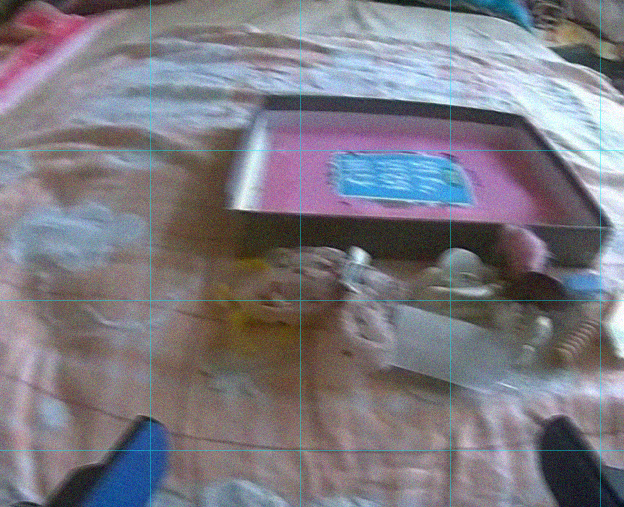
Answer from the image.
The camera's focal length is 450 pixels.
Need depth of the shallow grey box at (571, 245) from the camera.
I'd estimate 319 millimetres.
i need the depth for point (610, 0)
Roughly 1307 millimetres from the viewpoint.
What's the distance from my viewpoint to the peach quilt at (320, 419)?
That's 241 millimetres.
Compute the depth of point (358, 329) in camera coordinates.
Its depth is about 244 millimetres.
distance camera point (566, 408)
That's 238 millimetres.
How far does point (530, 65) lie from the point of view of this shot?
Around 763 millimetres.
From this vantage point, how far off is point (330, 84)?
I'd say 604 millimetres.
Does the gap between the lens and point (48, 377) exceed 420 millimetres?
no
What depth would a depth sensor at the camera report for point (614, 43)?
I'd estimate 1426 millimetres.
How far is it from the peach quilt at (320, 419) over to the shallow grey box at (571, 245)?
About 238 millimetres.
